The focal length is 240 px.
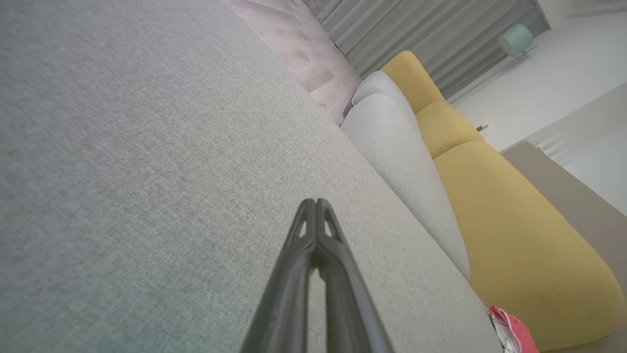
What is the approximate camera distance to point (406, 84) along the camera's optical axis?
8.255ft

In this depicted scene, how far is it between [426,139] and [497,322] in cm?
164.9

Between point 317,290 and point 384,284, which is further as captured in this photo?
point 384,284

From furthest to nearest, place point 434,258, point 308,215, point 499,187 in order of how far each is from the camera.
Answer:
1. point 499,187
2. point 434,258
3. point 308,215

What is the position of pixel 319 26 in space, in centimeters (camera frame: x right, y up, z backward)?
(7.2, 203.3, -299.8)

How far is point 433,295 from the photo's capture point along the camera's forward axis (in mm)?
305

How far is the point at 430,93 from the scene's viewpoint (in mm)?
2501

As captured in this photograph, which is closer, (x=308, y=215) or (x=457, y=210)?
(x=308, y=215)

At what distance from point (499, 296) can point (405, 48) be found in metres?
3.274

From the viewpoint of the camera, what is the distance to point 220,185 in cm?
16.3

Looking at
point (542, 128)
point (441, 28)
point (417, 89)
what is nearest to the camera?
point (542, 128)

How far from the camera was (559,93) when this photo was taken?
1.689 meters

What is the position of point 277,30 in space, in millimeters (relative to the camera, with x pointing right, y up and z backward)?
(-255, 1101, -1659)

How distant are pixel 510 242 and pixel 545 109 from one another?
152.9 cm

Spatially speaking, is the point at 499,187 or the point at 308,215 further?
the point at 499,187

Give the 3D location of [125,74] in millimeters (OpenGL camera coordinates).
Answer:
(-124, 75, -154)

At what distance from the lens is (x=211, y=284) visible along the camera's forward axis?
0.130 m

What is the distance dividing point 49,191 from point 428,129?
7.480 feet

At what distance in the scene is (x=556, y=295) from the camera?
0.641 m

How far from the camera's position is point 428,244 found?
0.413 meters

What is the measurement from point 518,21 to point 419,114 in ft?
5.898

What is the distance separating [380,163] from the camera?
64.5 cm

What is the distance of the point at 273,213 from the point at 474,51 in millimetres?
3856
